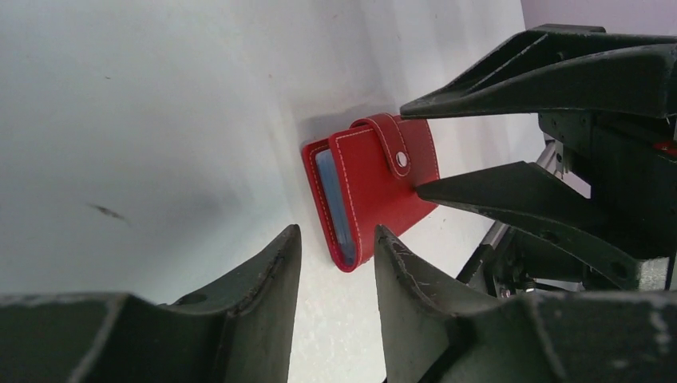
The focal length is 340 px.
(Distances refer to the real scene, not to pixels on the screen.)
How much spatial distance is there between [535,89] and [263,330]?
141 mm

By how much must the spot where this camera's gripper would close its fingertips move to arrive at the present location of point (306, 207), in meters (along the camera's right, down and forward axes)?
(-0.016, -0.010, 0.037)

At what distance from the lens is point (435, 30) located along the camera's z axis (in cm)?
30.9

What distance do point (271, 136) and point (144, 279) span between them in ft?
0.279

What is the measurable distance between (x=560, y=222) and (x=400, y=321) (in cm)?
12.3

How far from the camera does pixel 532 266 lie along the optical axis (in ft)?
1.280

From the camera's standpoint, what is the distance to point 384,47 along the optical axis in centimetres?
24.9

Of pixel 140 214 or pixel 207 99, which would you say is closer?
pixel 140 214

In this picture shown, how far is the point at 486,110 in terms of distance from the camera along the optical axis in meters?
0.162

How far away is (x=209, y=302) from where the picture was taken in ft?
0.231

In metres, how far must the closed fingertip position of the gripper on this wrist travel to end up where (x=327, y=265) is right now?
0.052

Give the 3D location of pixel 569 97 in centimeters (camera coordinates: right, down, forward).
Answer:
(9.0, -3.7, 13.4)

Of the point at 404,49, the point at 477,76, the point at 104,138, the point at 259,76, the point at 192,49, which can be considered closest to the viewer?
the point at 104,138

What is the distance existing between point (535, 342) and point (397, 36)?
268 millimetres

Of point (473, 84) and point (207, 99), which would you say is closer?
point (207, 99)

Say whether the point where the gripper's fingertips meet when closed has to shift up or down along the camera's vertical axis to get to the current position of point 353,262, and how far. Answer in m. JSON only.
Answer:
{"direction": "down", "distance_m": 0.021}

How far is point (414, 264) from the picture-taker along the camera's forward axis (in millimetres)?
99

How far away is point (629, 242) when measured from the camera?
0.145 metres

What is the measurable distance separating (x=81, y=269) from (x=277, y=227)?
81 millimetres

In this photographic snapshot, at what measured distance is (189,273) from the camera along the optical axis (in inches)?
5.48

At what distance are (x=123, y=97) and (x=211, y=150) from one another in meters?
0.037

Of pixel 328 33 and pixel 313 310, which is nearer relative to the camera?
pixel 313 310

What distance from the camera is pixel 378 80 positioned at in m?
0.240

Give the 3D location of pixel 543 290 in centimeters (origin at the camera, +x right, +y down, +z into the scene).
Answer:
(23.8, 11.4, 39.8)

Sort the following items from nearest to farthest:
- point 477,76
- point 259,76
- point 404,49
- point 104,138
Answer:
1. point 104,138
2. point 259,76
3. point 477,76
4. point 404,49

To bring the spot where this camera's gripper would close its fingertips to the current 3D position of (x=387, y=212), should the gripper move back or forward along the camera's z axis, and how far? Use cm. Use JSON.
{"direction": "forward", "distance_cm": 5.1}

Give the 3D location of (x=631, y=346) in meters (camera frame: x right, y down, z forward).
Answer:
(0.026, 0.014, 0.030)
